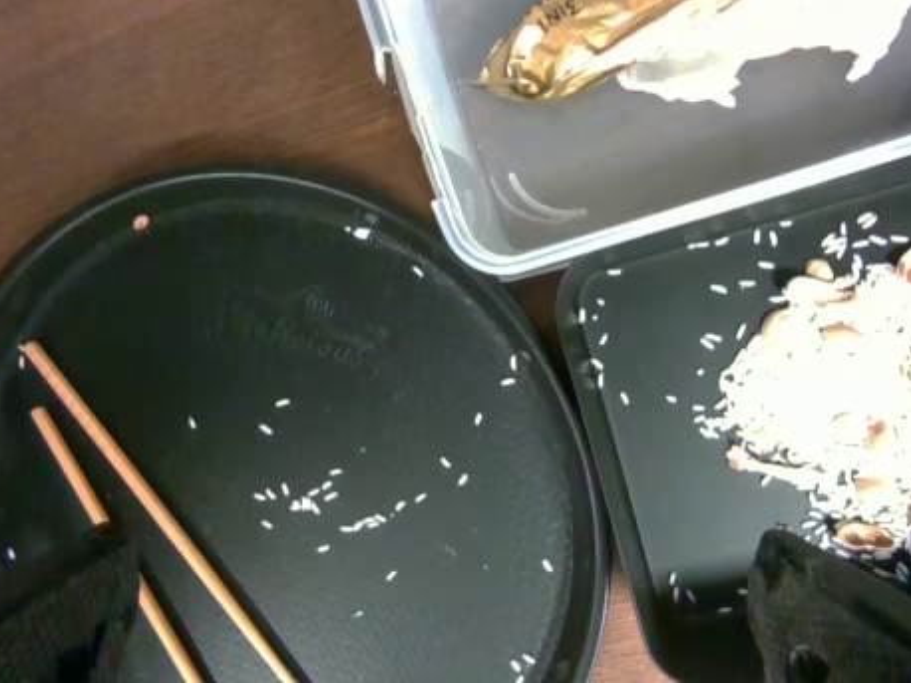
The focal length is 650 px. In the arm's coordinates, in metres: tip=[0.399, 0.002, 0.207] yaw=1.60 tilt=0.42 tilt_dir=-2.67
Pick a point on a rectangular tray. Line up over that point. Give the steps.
Rectangular tray: at (567, 176)
Going straight down, the gripper lands at: (526, 376)
Gap right in the picture ≈ 0.017 m
Gap up in the picture ≈ 0.091 m
Picture right, in the arm's axes = (cos(yaw), sin(yaw)) = (cos(1.60), sin(1.60)) = (-0.029, 1.000)
Picture up, in the arm's axes = (-sin(yaw), cos(yaw)) = (-1.000, -0.029)
Move = gap right × picture right + gap up × picture up = 0.017 × (-0.029, 1.000) + 0.091 × (-1.000, -0.029) = (-0.091, 0.014) m
New position = tip + move = (0.399, 0.002) + (-0.091, 0.014) = (0.308, 0.016) m
Distance to move = √((-0.091)² + 0.014²) = 0.092 m
Already lined up (within 0.02 m)? 0.092 ≥ 0.02, so no
